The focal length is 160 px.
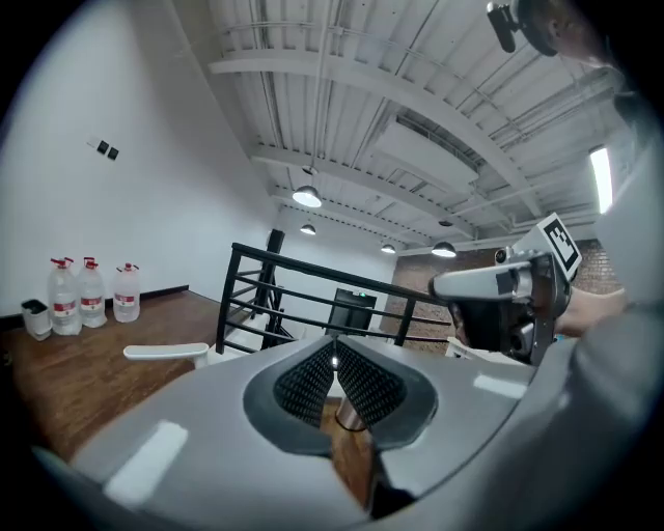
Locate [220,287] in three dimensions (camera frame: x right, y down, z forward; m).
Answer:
(-2.605, 0.638, 3.144)

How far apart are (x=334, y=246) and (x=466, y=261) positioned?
4.711 m

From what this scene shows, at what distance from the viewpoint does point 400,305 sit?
19.422 ft

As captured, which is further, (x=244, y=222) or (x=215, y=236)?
(x=244, y=222)

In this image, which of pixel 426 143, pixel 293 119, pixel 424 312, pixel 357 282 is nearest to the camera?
pixel 357 282

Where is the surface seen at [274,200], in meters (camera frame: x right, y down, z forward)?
(-1.996, -2.041, 4.965)

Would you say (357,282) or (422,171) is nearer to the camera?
(357,282)

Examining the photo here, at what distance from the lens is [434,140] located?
55.65 inches

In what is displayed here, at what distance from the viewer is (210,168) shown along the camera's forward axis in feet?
5.773

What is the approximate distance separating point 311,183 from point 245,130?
2080 millimetres

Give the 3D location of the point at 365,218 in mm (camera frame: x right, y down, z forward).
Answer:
(1059, -1366, 4910)

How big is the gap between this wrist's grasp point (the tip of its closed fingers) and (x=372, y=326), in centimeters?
759.4

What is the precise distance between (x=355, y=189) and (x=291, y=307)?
5017 mm

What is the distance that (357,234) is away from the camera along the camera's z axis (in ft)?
21.843

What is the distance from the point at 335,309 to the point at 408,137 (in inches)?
253.61

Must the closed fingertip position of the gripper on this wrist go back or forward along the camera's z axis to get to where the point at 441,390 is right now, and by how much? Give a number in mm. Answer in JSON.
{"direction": "back", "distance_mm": 58}

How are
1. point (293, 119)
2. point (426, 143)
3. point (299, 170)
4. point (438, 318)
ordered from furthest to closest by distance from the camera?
point (438, 318) > point (299, 170) > point (293, 119) > point (426, 143)

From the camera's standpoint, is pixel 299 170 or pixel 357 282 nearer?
pixel 357 282

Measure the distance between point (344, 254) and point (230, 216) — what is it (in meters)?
4.634

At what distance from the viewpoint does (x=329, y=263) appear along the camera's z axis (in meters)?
6.495

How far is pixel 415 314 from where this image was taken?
4940mm

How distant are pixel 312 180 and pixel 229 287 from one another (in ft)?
11.581

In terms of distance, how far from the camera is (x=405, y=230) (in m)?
5.029

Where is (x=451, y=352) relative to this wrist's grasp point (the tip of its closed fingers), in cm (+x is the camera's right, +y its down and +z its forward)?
(72.6, 51.5, 63.6)

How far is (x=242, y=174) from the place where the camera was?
2.623 meters

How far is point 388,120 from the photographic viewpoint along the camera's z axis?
1459mm

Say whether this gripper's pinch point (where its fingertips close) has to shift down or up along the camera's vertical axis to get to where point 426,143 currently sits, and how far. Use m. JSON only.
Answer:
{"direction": "up", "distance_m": 1.453}
